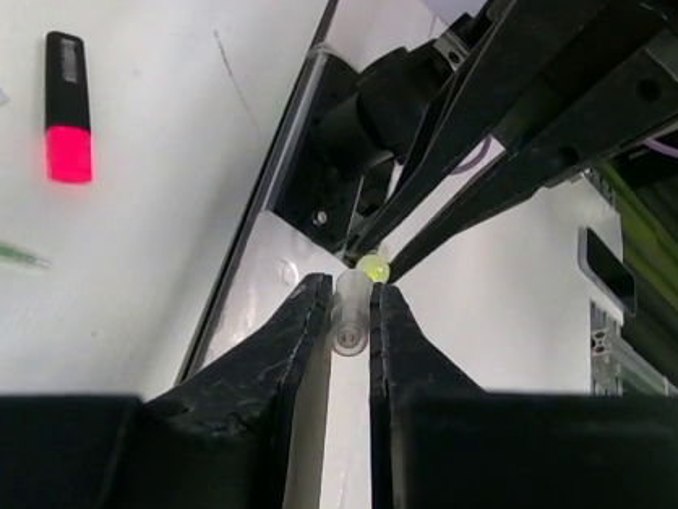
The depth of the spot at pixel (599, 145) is 187 mm.
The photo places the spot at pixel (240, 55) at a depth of 545 mm.
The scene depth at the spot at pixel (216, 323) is 453 mm.
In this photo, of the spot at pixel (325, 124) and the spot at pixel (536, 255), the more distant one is the spot at pixel (536, 255).
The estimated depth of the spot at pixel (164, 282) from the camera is 439 mm.
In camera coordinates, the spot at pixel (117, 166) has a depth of 439 mm.
